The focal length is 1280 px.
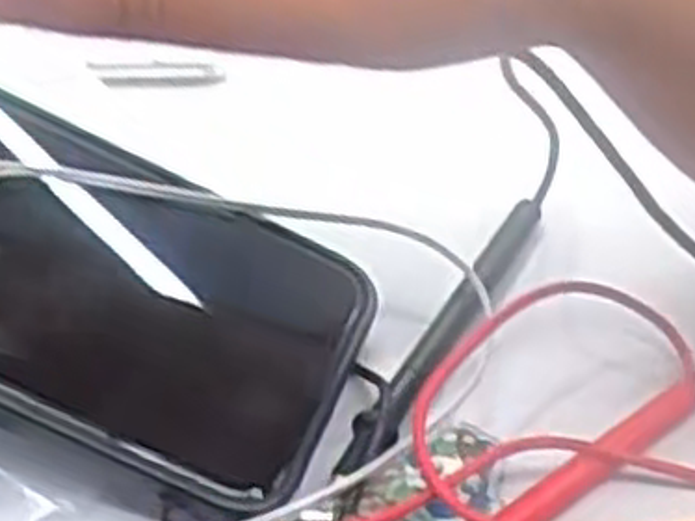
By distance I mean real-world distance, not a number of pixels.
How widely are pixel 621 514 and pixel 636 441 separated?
0.72 inches

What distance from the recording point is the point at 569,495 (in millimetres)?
283

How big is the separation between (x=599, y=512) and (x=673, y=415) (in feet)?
0.11

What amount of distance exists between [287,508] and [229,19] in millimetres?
113

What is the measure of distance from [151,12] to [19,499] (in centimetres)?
12.9

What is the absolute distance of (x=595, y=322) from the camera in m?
0.32

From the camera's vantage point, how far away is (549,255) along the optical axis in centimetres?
34.8

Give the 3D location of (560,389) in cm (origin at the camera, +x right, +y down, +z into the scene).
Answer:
(5.2, 3.2, 31.0)

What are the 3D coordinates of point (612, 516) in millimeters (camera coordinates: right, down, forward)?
(61, 58, 287)

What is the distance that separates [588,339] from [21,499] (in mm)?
141

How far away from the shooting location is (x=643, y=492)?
292mm

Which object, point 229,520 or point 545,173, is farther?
point 545,173

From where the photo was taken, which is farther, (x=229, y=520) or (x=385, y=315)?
(x=385, y=315)

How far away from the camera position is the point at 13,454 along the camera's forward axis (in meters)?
0.29

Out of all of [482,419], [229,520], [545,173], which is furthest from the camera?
[545,173]

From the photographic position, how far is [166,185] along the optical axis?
0.31 metres

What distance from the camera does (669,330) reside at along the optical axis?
310 mm

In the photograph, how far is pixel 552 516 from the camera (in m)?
0.28

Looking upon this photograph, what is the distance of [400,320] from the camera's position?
0.32m

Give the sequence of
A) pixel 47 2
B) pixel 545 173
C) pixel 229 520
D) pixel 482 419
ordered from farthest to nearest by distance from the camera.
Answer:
pixel 545 173 → pixel 482 419 → pixel 229 520 → pixel 47 2

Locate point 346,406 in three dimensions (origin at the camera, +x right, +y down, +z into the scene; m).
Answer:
(0.000, 0.035, 0.306)
